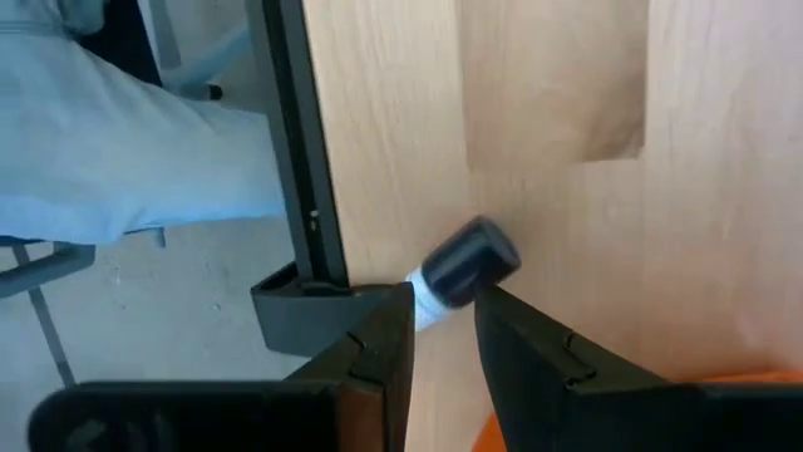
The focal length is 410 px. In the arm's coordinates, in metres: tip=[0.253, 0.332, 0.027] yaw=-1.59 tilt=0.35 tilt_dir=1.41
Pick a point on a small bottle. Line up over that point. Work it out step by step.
Small bottle: pixel (474, 259)
Spot straight below the gripper: (444, 292)
Gap right in the image ≈ 0.007 m
Gap up in the image ≈ 0.010 m
Image right, in the arm's axes = (cos(yaw), sin(yaw)) = (cos(-1.59), sin(-1.59)) = (-0.019, -1.000)
Image up, in the arm's axes = (-sin(yaw), cos(yaw)) = (1.000, -0.019)
Move = gap right × image right + gap up × image up = 0.007 × (-0.019, -1.000) + 0.010 × (1.000, -0.019) = (0.010, -0.007) m
Target = tip + move = (0.253, 0.332) + (0.010, -0.007) = (0.263, 0.325) m
Distance to move = √(0.010² + (-0.007)²) = 0.012 m
Lined up before moving (within 0.02 m)? 0.012 < 0.02, so yes
